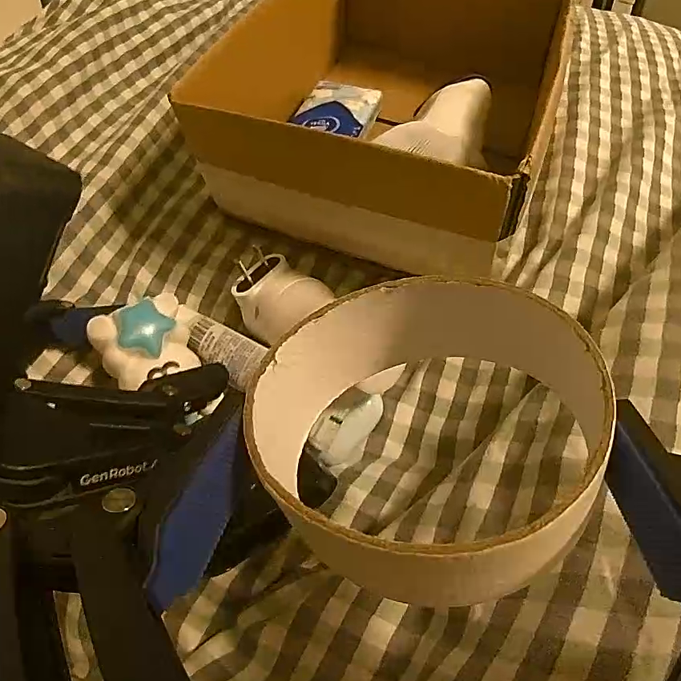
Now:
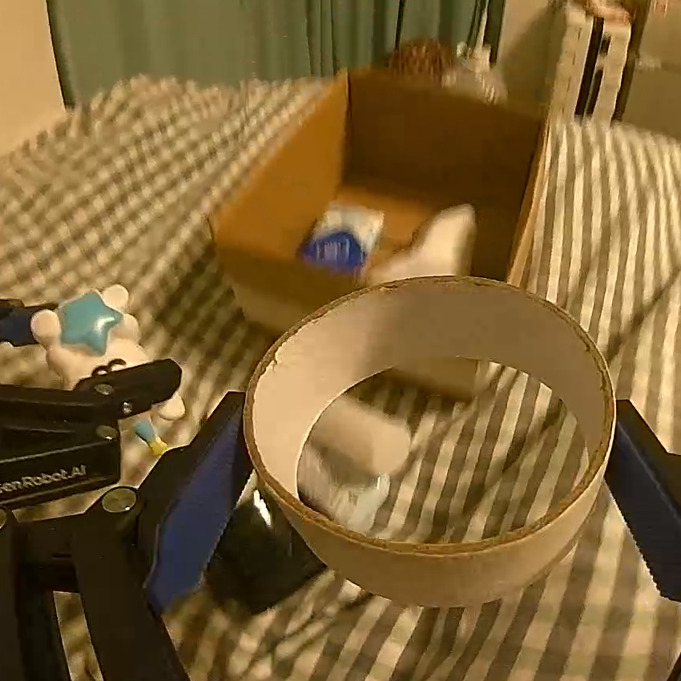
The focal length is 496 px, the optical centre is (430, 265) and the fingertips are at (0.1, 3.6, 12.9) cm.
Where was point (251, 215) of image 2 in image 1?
[223, 82]
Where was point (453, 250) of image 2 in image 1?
[462, 124]
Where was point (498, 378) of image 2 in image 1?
[518, 273]
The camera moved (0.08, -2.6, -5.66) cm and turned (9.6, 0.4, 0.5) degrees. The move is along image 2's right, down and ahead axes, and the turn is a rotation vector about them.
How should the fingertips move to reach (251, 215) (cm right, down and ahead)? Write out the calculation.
Match in image 1: (223, 82)
Lens distortion: too large to triangulate
Estimated depth ≈ 32.3 cm
Right of the camera ≈ -12.2 cm
Down from the camera ≈ -3.5 cm
Offset = (right, down, depth) - fingertips = (-12.2, -3.5, 32.3) - (0.1, 3.6, 12.9) = (-12.3, -7.1, 19.4) cm
Would closing now pinch that exact spot? no
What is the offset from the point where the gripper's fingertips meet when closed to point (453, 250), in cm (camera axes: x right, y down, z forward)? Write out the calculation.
Match in image 1: (462, 124)
Lens distortion: too large to triangulate
Estimated depth ≈ 34.5 cm
Right of the camera = (x - centre x) * depth / focal length = (453 - 430) * 34.5 / 496 = 1.6 cm
Down from the camera = (y - centre y) * depth / focal length = (250 - 265) * 34.5 / 496 = -1.0 cm
Offset = (right, down, depth) - fingertips = (1.6, -1.0, 34.5) - (0.1, 3.6, 12.9) = (1.5, -4.6, 21.6) cm
Would closing now pinch that exact spot? no
